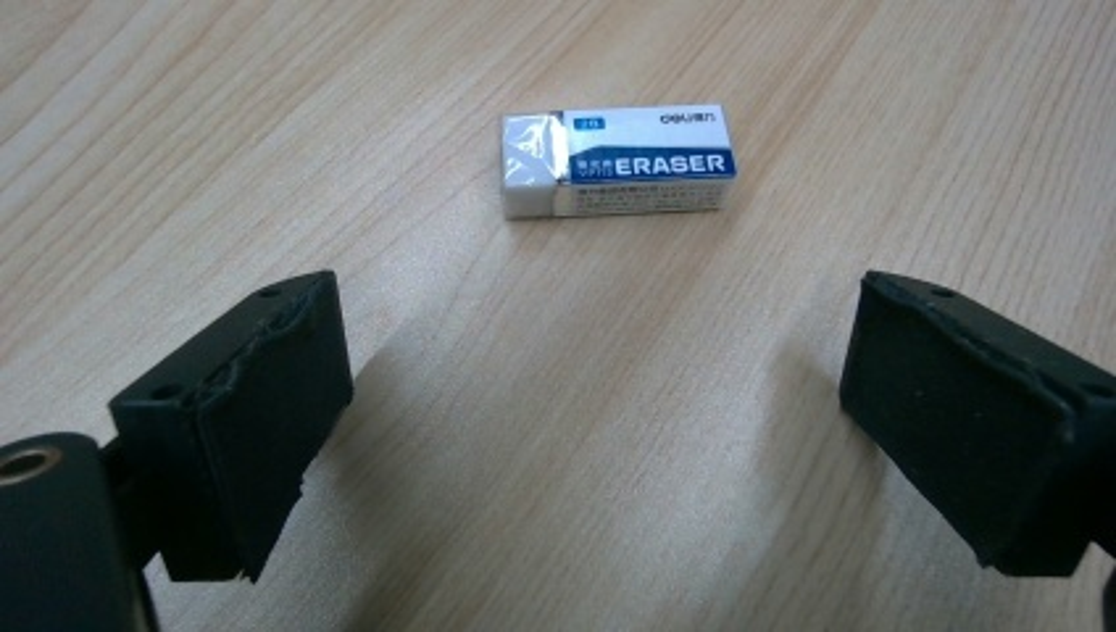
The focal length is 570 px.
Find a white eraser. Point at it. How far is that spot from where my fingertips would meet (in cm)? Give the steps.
Where the fingertips would meet: at (609, 326), depth ≈ 11.2 cm
White eraser: at (617, 161), depth ≈ 10.4 cm
Forward = object depth - fingertip depth = 10.4 - 11.2 = -0.8 cm
Right of the fingertips ≈ 0.1 cm
Down from the fingertips ≈ -3.0 cm
Total distance = sqrt(forward^2 + right^2 + down^2) = sqrt((-0.8)^2 + 0.1^2 + (-3.0)^2) = 3.1 cm
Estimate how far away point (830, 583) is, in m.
0.087
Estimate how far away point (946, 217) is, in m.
0.114
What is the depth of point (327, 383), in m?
0.082
